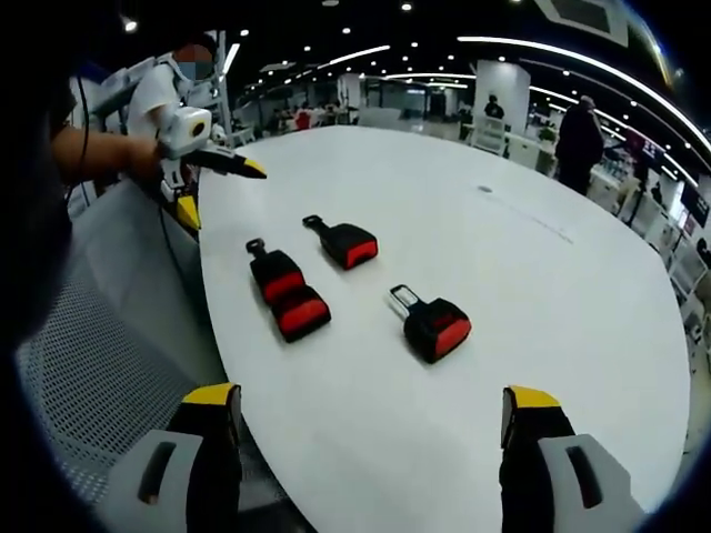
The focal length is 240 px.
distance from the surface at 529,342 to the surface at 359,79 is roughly 5794 mm
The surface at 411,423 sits 162 mm from the camera.
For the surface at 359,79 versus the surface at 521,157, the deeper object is the surface at 359,79.
